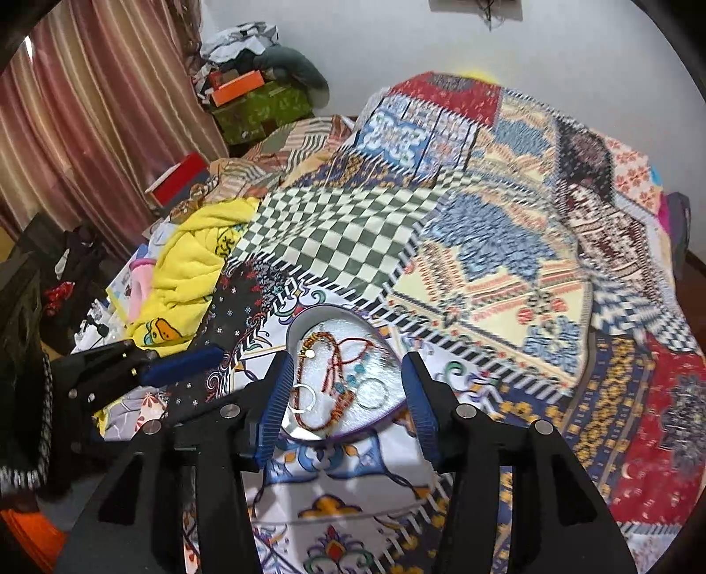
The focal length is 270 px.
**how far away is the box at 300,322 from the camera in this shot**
201 millimetres.

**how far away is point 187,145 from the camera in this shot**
1319 millimetres.

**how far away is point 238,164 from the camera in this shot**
804 millimetres.

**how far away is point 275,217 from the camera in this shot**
355 millimetres.

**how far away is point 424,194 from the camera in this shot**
266 millimetres.

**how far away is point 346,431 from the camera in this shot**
149 millimetres.

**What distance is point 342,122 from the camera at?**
About 808 millimetres.

